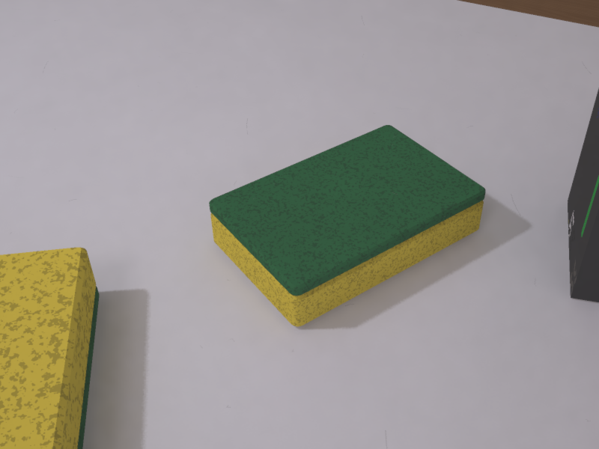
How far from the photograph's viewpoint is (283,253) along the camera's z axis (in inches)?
12.18

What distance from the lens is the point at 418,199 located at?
0.335 meters

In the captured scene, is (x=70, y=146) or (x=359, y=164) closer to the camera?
(x=359, y=164)

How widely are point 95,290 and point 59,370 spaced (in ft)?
0.221

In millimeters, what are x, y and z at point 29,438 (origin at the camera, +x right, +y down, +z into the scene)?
(-88, 70, 239)

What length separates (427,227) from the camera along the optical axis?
0.327 meters

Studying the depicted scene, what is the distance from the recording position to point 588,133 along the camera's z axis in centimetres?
33.9

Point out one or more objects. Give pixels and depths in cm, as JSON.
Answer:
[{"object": "sponge", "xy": [344, 221], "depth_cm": 32.5}]

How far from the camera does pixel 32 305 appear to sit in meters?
0.284

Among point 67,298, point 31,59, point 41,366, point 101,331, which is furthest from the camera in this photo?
point 31,59

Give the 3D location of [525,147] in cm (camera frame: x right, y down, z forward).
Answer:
(12.7, -4.3, 41.0)

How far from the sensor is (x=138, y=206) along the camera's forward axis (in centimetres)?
37.7

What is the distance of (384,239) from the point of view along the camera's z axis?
31.5 cm

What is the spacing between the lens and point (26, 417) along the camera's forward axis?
0.245 meters

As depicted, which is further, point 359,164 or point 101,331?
point 359,164

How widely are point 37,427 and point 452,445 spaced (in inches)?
5.71

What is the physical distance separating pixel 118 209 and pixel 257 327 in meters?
0.111

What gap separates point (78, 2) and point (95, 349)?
0.360m
